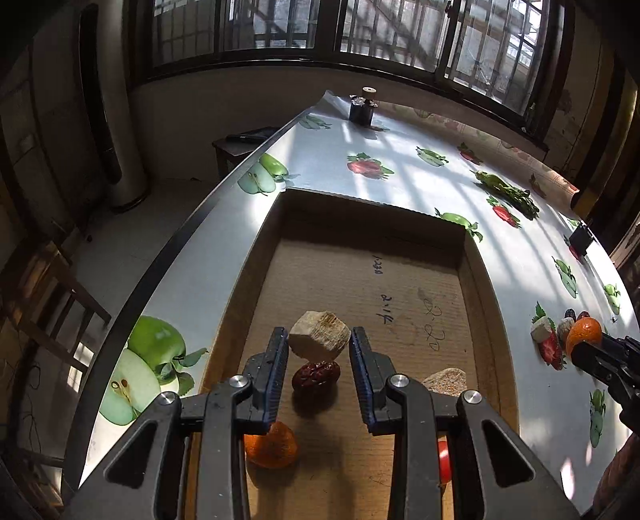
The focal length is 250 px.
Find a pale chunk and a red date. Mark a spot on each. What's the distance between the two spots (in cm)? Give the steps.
Pale chunk: at (319, 335), depth ≈ 11.0 cm
Red date: at (315, 378), depth ≈ 14.0 cm
Offset across the image ≈ 3.6 cm
Depth offset = 14.0 − 11.0 = 3.0 cm
Straight-line distance = √(offset across the image² + depth offset²) = √(3.6² + 3.0²) = 4.7 cm
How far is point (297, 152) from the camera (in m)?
0.355
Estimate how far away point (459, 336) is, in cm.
18.6
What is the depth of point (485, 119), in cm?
87.5
